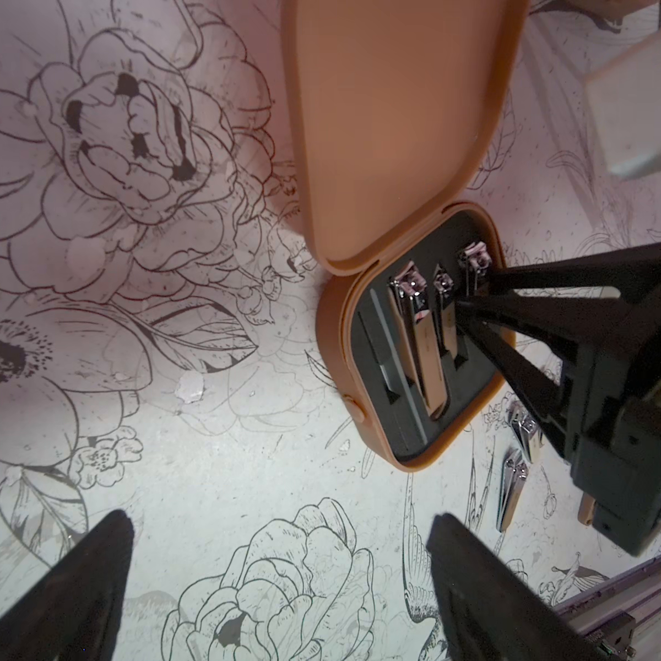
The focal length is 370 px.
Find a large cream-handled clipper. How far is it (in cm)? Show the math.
Location: (421, 356)
Edges: (405, 266), (430, 416)
Span in the image = √((430 - 405)² + (416 - 266)²) = 152 px
Real span ≈ 7.6 cm
Distance from the camera = focal length × real span / span in the image = 370 × 7.6 / 152 = 18.5 cm
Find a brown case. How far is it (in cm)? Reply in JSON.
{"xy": [366, 173], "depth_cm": 14.8}
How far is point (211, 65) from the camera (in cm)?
13.2
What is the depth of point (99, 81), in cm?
11.8
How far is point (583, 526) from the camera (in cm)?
34.6
